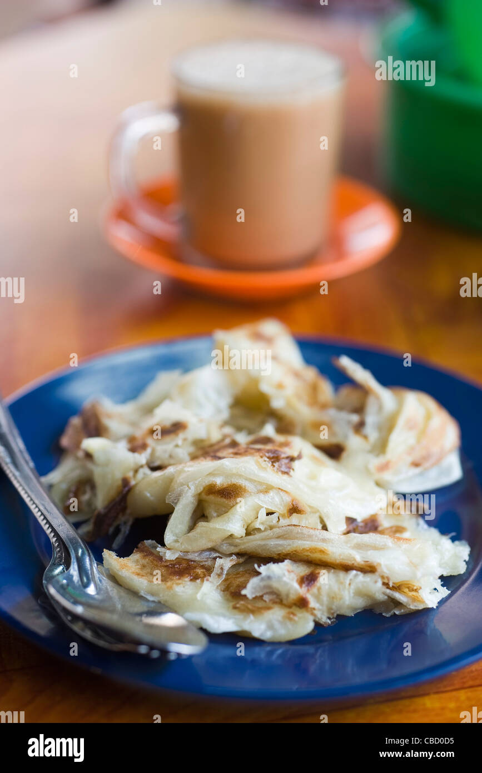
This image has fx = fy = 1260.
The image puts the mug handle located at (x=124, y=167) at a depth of 60.5cm.
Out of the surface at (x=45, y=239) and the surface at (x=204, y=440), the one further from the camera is the surface at (x=45, y=239).
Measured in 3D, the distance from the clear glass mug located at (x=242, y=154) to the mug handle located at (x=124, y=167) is 6.3cm.
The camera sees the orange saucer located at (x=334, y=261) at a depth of 60.6cm.
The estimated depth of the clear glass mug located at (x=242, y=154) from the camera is 57.7cm.
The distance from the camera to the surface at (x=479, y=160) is 62.7cm.
